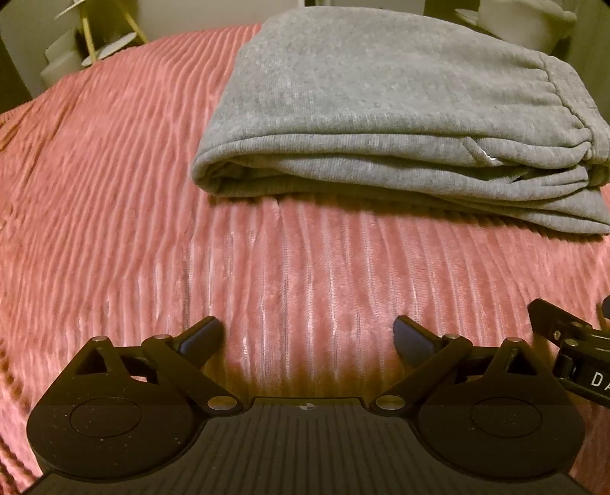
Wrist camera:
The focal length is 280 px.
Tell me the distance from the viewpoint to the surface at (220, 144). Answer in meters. Around 0.156 m.
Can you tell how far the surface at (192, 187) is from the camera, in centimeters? The surface at (192, 187) sits about 21.2 cm away.
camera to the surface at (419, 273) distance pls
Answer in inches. Close to 6.9 in.
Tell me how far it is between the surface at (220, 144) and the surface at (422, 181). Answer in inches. roughly 4.8 in
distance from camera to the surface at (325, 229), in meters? Depth: 0.192 m.
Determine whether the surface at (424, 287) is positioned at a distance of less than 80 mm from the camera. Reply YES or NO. NO.
